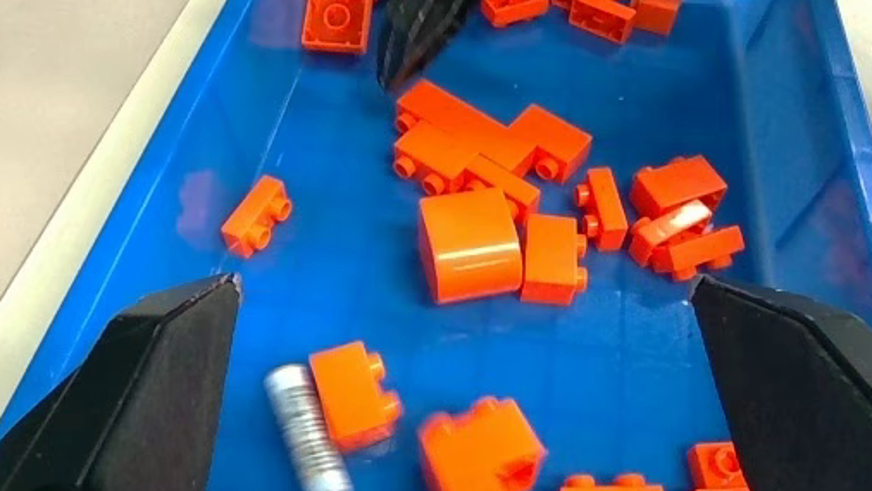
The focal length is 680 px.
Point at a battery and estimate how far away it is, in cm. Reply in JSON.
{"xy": [309, 436], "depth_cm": 20.0}
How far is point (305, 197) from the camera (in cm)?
26.6
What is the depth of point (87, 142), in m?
0.291
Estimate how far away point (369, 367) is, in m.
0.212
